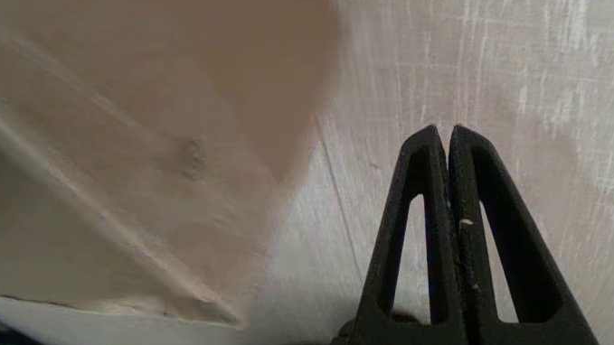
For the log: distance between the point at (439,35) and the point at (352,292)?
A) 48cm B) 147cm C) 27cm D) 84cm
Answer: C)
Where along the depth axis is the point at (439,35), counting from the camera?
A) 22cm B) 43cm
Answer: A)
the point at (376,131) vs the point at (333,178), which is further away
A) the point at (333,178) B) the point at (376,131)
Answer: A)
